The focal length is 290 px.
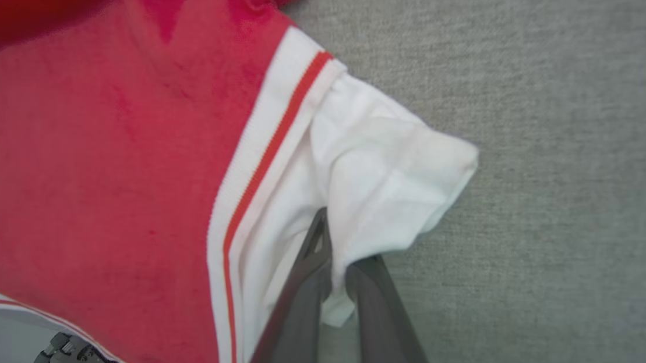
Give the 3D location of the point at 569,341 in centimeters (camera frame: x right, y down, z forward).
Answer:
(7.7, 5.0, 8.3)

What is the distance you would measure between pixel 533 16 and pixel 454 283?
8.0 cm

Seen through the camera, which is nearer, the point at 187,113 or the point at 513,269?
the point at 513,269

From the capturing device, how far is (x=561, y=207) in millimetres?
78

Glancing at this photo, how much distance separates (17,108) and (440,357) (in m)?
0.202

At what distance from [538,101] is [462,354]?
0.083m

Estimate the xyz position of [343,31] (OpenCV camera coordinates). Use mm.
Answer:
(6, -45, 86)

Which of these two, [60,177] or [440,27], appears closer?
[440,27]

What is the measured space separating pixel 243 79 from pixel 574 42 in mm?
94

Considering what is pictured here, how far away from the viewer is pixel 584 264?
79 mm

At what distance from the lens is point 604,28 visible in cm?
7.1

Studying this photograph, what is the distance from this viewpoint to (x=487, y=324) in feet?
0.289

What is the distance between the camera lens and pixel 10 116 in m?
0.125

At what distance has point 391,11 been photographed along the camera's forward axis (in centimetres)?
8.2

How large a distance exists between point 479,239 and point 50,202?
178mm

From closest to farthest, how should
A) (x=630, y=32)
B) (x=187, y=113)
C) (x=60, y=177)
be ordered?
1. (x=630, y=32)
2. (x=187, y=113)
3. (x=60, y=177)

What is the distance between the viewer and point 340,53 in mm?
89

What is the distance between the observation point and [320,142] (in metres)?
0.091

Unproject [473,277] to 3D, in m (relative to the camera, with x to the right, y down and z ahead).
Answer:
(0.047, 0.030, 0.087)

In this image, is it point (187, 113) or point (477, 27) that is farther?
point (187, 113)

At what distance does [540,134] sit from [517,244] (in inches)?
1.28

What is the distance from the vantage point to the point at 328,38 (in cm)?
8.8

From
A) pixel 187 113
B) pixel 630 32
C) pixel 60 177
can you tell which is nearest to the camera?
pixel 630 32
